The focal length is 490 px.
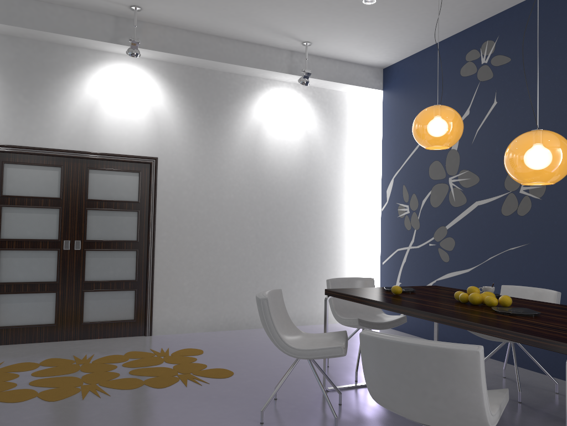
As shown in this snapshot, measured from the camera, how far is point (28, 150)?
5.16 metres

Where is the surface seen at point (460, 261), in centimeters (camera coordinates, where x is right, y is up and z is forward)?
(193, -53, 535)

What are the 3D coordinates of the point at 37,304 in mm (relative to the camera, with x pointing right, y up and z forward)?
(-2604, -969, 5195)

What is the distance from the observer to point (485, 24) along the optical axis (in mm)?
5160

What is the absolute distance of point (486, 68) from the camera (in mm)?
5123

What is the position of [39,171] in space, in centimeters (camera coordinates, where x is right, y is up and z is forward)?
(-260, 44, 524)

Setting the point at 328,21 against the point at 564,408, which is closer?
the point at 564,408

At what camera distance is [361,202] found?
22.7ft

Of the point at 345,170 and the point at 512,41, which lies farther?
the point at 345,170

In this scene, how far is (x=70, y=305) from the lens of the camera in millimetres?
5316

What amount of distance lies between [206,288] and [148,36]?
2.96 meters

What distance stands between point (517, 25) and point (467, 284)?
2.65 metres

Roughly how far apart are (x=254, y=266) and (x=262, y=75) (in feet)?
7.94

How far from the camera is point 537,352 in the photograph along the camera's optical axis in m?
4.47

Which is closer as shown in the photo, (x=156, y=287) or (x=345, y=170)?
(x=156, y=287)

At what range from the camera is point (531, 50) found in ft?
15.2

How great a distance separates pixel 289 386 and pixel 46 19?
4298 millimetres

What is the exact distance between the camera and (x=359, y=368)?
14.6ft

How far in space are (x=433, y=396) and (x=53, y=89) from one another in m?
4.99

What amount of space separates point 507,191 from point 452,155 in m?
0.87

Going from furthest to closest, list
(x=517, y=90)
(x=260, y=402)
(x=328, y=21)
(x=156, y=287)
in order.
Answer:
(x=156, y=287), (x=328, y=21), (x=517, y=90), (x=260, y=402)

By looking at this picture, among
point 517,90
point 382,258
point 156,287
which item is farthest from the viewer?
point 382,258

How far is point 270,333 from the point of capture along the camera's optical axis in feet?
10.3
